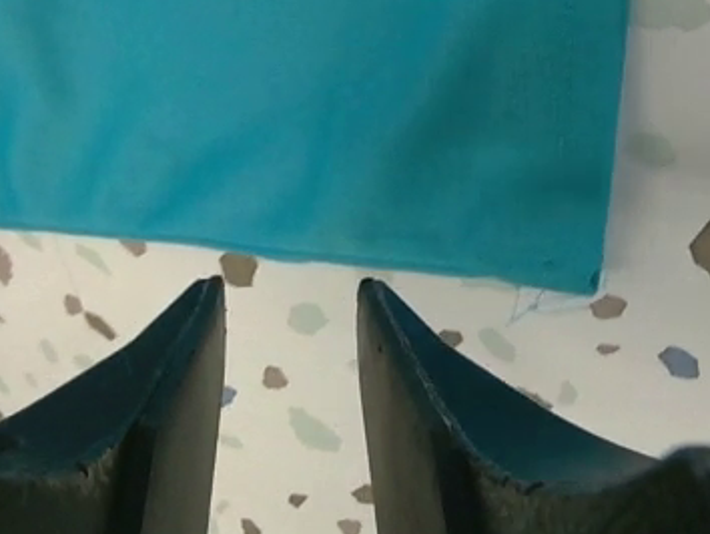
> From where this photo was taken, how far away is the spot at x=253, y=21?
0.180 m
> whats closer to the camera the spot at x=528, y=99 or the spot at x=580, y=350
the spot at x=528, y=99
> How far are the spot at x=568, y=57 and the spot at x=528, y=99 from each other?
0.012 m
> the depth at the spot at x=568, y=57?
0.157 m
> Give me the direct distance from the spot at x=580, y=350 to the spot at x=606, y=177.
0.049 m
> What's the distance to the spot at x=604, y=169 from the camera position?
0.167 m
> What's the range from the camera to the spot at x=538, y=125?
0.168 m
